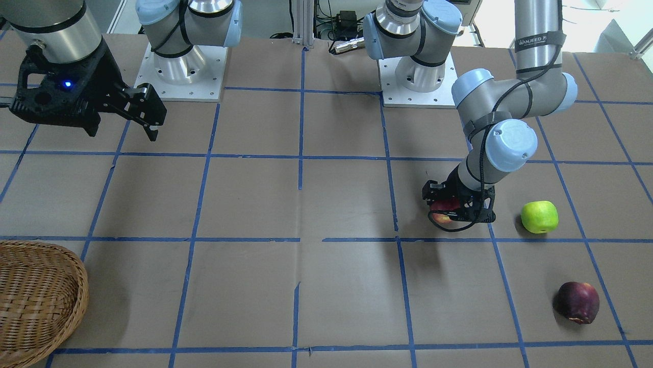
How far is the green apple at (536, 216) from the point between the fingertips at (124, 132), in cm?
87.6
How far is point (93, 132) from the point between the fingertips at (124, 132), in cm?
4.5
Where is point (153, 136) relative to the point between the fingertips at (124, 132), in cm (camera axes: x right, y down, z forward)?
5.0, 0.8, -0.8
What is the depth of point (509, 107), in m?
0.623
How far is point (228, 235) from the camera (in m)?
0.852
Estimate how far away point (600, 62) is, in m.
1.227
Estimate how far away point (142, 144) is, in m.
0.967
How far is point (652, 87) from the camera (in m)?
1.163
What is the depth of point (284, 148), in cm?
98.6
